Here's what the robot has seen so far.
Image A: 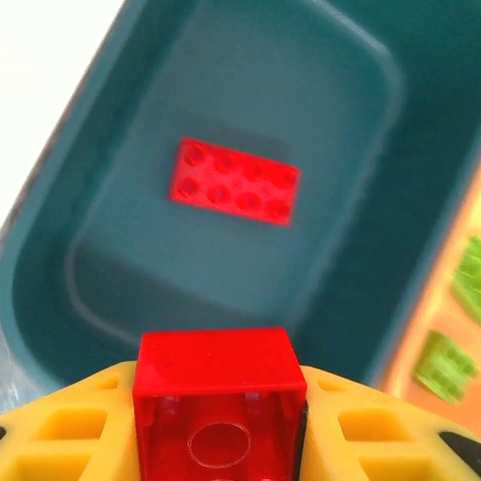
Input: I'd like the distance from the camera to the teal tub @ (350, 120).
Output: 234 millimeters
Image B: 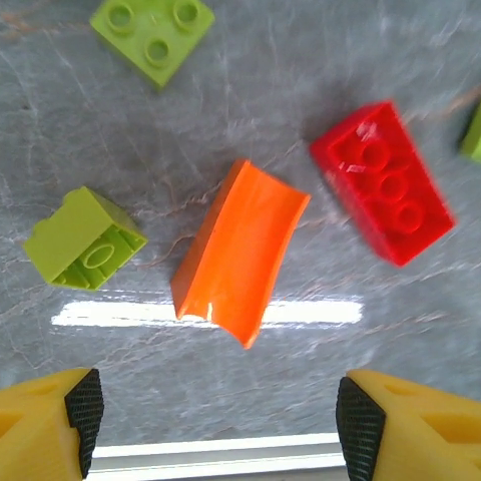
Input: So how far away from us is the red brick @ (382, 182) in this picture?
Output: 163 millimeters
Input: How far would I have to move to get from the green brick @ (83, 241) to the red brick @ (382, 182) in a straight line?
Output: 120 millimeters
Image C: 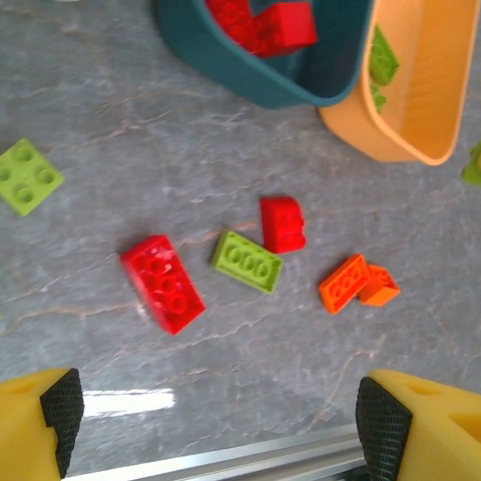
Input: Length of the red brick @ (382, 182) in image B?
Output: 65 millimeters
